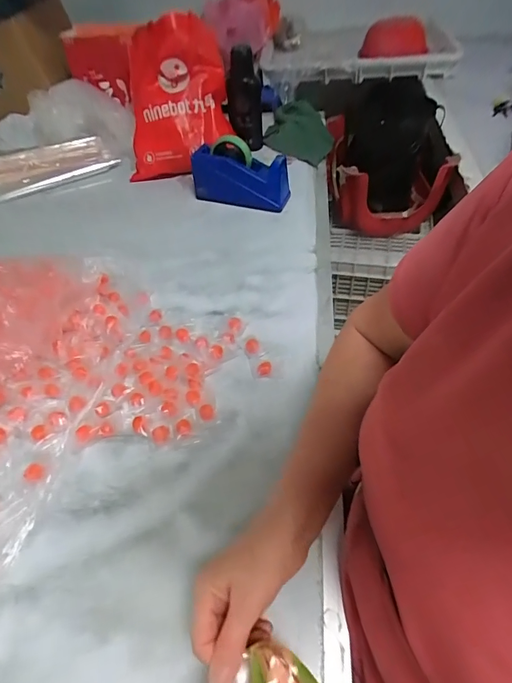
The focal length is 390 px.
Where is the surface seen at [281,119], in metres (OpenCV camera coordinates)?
(0.071, -0.608, 1.081)

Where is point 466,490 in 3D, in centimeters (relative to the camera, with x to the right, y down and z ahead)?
(12.4, 8.8, 23.2)

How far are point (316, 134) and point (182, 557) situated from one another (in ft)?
3.514

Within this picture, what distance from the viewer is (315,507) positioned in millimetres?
349

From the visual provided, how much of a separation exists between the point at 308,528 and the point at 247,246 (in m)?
0.521

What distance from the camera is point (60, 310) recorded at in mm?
617

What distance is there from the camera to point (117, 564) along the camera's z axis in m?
0.419

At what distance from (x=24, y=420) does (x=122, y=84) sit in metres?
0.977

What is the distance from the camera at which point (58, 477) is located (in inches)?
18.96

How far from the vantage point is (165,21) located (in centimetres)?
82.0

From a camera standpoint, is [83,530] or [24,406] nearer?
[83,530]

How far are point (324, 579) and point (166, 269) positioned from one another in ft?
1.773

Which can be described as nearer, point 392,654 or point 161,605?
point 392,654

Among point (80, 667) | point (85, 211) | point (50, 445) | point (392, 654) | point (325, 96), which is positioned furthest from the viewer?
point (325, 96)

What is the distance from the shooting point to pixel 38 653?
14.84 inches

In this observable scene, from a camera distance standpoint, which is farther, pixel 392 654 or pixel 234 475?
pixel 234 475

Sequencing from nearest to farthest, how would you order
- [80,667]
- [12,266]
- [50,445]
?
[80,667]
[50,445]
[12,266]

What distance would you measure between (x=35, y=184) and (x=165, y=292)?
51.9 cm

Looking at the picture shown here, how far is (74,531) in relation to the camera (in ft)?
1.455

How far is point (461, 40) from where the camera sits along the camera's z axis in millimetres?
1250

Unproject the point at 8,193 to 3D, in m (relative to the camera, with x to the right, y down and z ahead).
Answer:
(-0.584, -0.349, 0.930)

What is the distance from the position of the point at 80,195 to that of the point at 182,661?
97.5 centimetres

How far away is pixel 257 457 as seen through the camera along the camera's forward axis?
495 millimetres
